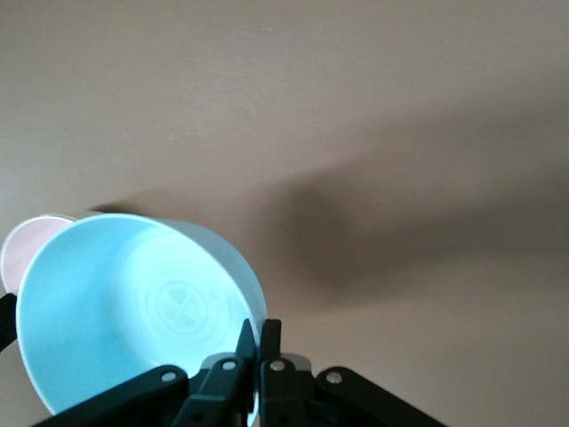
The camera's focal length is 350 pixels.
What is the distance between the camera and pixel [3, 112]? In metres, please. 0.328 metres
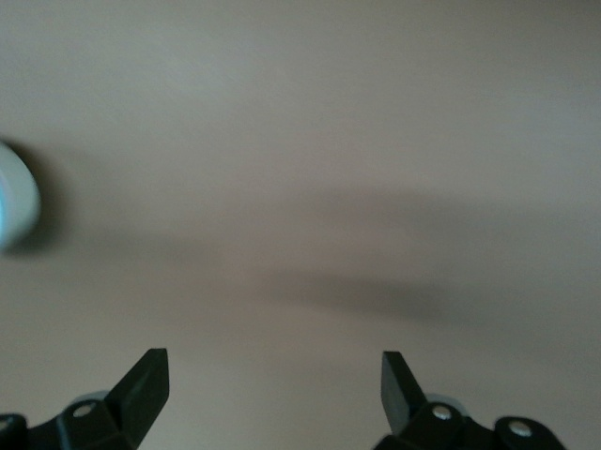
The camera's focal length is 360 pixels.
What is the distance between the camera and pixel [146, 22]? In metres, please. 0.313 metres
